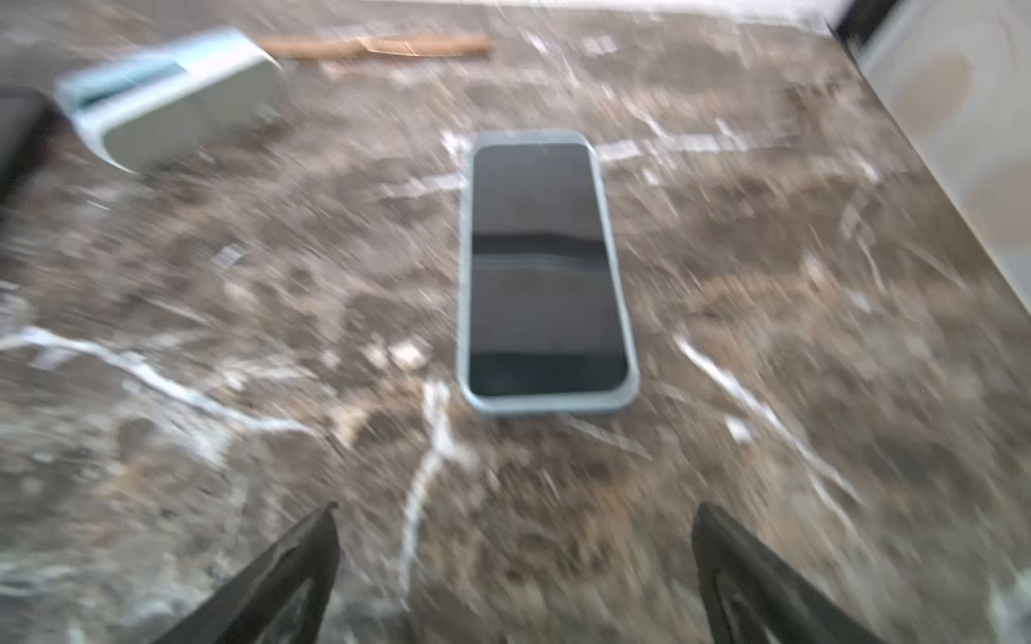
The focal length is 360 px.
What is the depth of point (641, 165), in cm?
22.0
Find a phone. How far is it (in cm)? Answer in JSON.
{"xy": [545, 338], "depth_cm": 16.5}
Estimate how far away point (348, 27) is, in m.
0.28
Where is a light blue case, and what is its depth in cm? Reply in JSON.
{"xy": [599, 401], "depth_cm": 15.2}
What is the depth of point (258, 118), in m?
0.23
